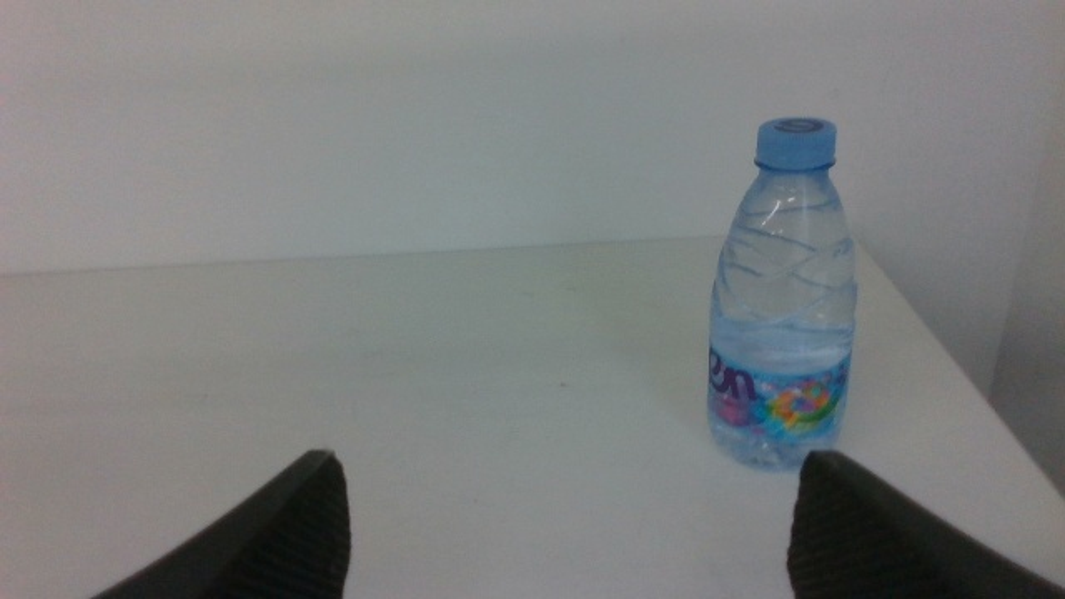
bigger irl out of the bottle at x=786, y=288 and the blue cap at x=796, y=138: the bottle
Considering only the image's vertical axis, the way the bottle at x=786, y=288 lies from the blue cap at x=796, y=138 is down.
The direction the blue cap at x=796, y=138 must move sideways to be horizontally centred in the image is left.
